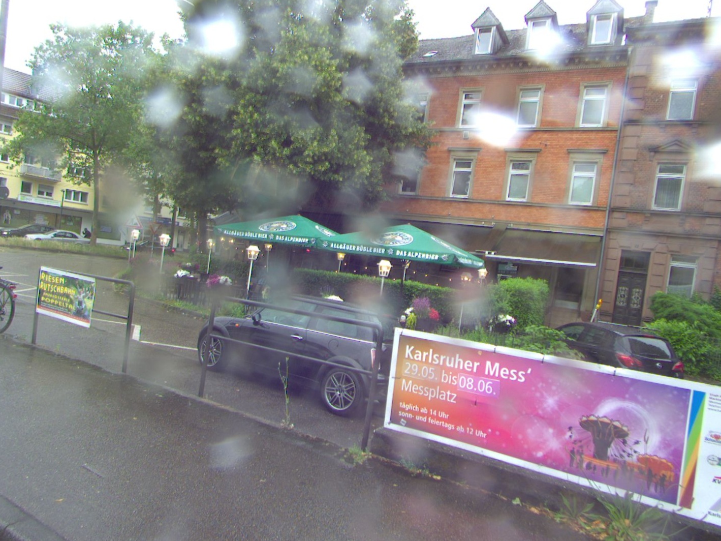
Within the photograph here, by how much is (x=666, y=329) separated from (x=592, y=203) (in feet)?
29.5

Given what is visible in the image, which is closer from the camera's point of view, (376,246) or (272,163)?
(376,246)

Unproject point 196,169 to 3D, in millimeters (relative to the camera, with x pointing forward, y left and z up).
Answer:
(23363, 7791, 4614)

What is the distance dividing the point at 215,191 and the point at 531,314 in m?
13.1

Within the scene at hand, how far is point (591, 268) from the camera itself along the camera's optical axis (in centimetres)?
2016

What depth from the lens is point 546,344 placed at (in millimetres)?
10781

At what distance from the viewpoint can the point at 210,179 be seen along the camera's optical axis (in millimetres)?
21159

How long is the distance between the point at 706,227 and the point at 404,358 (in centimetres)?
1968

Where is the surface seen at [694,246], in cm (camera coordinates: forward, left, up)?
(2138, -1363, 94)

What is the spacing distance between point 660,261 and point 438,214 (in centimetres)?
994

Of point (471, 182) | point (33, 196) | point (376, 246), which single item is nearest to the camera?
point (376, 246)

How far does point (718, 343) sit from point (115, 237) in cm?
5802

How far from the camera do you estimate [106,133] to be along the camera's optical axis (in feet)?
118

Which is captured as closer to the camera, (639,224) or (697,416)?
(697,416)

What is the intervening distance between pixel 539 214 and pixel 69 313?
21.8 meters

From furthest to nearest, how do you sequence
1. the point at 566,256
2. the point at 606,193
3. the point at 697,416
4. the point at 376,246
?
1. the point at 606,193
2. the point at 566,256
3. the point at 376,246
4. the point at 697,416

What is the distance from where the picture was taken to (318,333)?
6.80 metres

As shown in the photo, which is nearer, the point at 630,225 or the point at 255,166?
the point at 255,166

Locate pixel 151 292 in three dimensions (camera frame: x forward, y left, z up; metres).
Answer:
(17.28, 7.38, -0.73)

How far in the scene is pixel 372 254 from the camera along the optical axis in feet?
45.3

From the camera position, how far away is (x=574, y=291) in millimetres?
24086

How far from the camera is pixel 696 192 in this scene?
2141 cm

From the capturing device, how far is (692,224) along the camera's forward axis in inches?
845
